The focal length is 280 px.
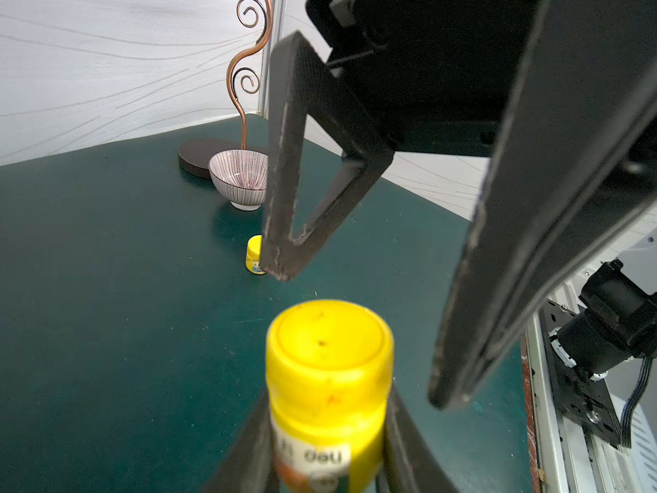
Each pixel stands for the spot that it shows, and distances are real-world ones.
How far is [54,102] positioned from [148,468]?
0.47 meters

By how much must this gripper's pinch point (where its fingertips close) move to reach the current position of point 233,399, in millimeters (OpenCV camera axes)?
(-84, 76, 148)

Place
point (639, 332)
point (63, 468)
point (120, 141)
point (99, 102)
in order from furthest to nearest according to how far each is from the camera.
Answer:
point (120, 141)
point (99, 102)
point (639, 332)
point (63, 468)

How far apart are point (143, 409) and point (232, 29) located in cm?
66.6

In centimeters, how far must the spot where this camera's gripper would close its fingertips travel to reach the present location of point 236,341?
21.2

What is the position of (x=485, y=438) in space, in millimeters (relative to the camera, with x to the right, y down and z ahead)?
(155, 177, 275)

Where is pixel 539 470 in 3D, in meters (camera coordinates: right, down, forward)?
(0.205, 0.203, 0.270)

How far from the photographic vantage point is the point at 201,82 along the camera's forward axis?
578 mm

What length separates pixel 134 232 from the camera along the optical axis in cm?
34.9

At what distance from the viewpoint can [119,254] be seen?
1.050 feet

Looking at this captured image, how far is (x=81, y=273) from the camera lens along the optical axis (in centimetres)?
29.4

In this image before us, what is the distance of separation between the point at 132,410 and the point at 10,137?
40.8 centimetres

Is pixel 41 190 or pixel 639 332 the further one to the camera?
pixel 41 190

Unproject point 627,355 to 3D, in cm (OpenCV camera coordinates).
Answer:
(34.9, 11.8, 31.9)

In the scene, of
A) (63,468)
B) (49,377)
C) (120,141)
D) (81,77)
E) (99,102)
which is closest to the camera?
(63,468)

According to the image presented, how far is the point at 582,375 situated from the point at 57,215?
671 mm

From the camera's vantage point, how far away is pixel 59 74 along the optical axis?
0.39 metres

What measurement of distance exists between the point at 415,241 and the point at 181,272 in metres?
0.37

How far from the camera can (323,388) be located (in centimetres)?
6.2

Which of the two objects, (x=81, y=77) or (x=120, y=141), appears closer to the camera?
(x=81, y=77)

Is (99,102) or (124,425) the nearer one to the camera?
(124,425)

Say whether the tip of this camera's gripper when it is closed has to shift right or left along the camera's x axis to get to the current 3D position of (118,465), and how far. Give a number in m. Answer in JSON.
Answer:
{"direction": "left", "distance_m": 0.148}

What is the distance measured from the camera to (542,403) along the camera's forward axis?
1.059 feet

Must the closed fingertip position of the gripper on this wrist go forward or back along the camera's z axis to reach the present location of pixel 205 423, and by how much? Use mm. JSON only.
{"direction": "forward", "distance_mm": 131}

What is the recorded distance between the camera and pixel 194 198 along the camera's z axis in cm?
42.4

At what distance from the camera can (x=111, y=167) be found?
0.43 meters

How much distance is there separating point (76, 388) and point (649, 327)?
552 mm
